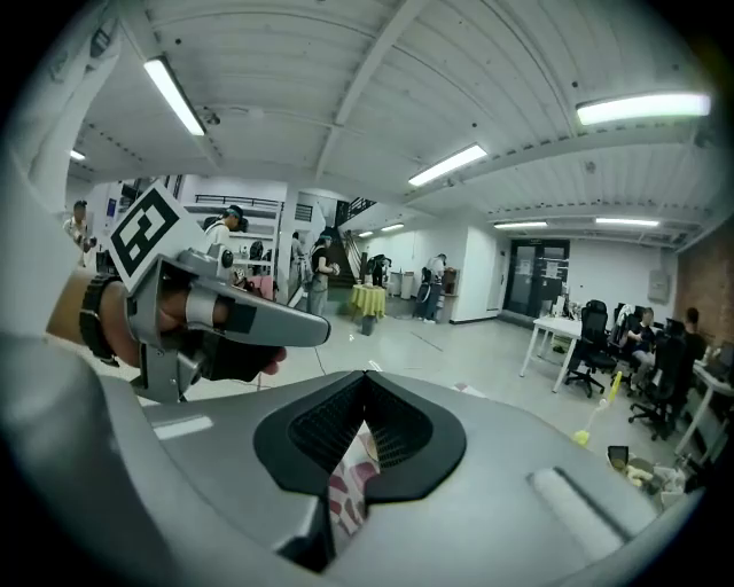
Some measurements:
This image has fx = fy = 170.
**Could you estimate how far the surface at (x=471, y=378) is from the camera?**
Roughly 174.7 cm from the viewpoint.

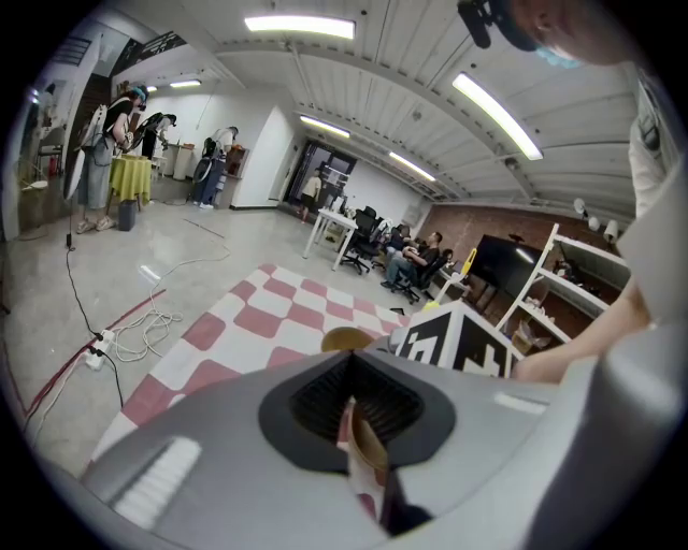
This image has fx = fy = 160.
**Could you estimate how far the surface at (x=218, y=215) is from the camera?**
Roughly 236.2 cm from the viewpoint.

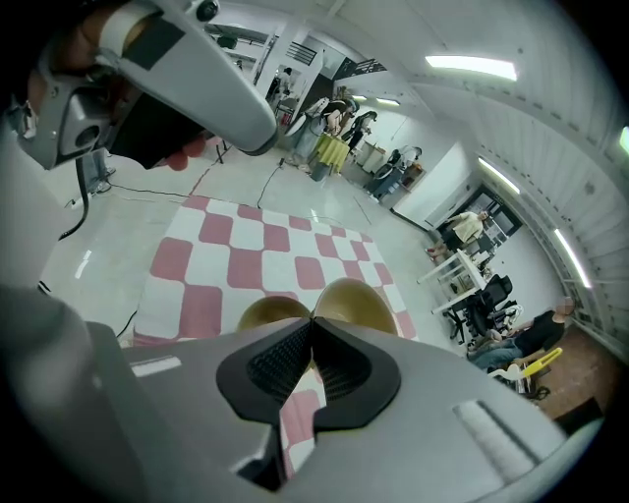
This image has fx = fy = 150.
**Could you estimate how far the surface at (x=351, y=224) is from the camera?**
Roughly 204.7 cm from the viewpoint.

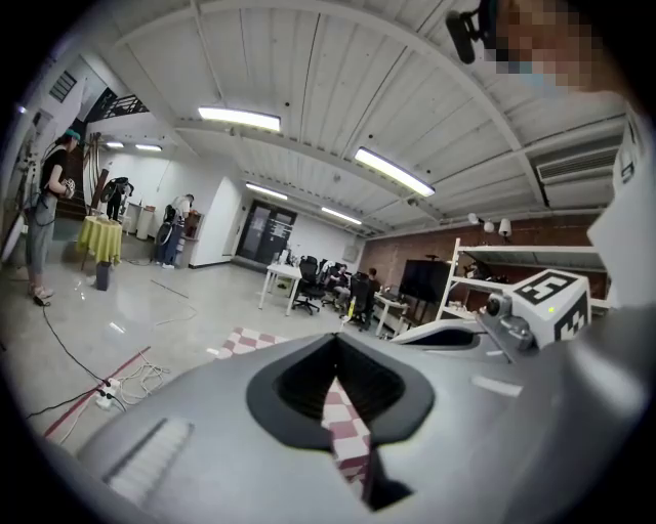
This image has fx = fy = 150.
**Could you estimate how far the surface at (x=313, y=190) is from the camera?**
Roughly 399.3 cm from the viewpoint.

